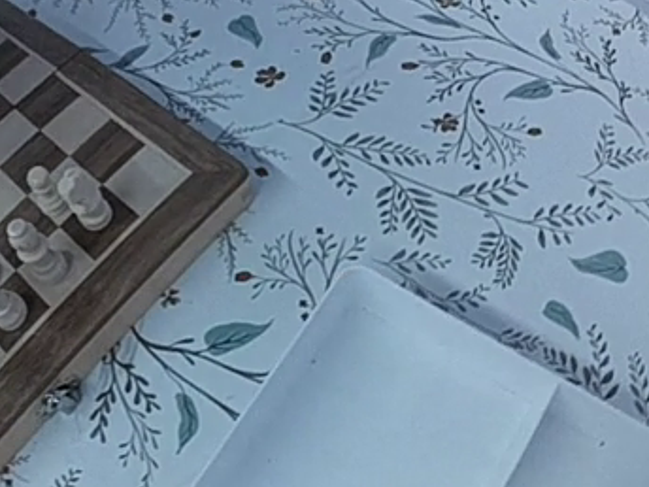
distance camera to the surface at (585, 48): 15 in
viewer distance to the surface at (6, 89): 14 in
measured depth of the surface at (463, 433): 11 in
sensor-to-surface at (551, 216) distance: 13 in
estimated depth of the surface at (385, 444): 11 in
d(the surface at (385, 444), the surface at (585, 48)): 11 in
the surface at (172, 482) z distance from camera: 10 in
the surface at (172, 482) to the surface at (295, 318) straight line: 4 in
